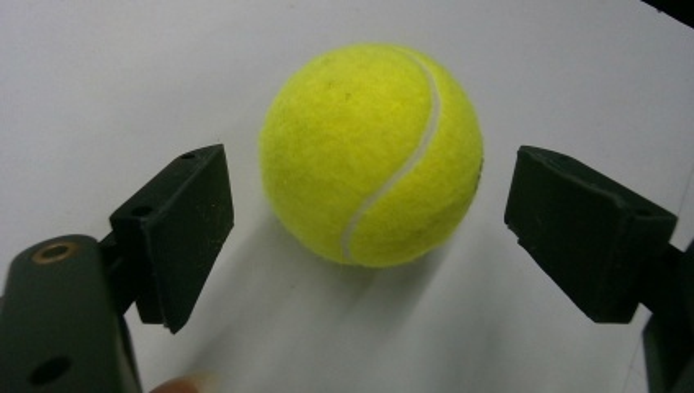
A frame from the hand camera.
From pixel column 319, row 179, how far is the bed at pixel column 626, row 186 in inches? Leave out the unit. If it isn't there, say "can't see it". can't see it
Point to a ball. If it isn't there, say "can't see it". column 372, row 154
Report the depth value at pixel column 179, row 316. Measure in inches. Leave out the unit. 2.9
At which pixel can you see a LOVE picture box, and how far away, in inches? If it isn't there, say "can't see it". can't see it
If I'm looking through this camera, how far away is pixel column 568, row 38 in inches? Leave out the unit. 8.5
